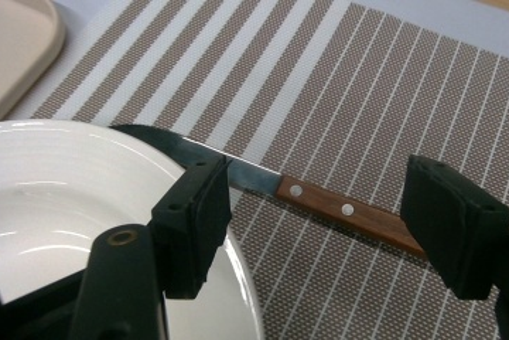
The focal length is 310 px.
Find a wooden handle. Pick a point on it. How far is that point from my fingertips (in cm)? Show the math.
Where the fingertips would meet: at (316, 187), depth ≈ 11.2 cm
Wooden handle: at (359, 216), depth ≈ 15.3 cm
Ahead = object depth − fingertip depth = 15.3 − 11.2 = 4.1 cm
Right of the fingertips ≈ 2.5 cm
Down from the fingertips ≈ 1.6 cm
Distance = √(ahead² + right² + down²) = √(4.1² + 2.5² + 1.6²) = 5.1 cm
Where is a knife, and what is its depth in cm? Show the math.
Pixel: (381, 224)
Edge pixels: (267, 195), (276, 172)
Apparent span = √((276 − 267)² + (195 − 172)²) = 25 px
True span ≈ 1.3 cm
Depth = focal length × true span / apparent span = 310 × 1.3 / 25 = 16.1 cm
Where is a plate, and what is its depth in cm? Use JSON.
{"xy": [84, 180], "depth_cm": 14.0}
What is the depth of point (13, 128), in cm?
13.9
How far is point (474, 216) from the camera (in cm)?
6.7
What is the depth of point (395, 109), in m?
0.181
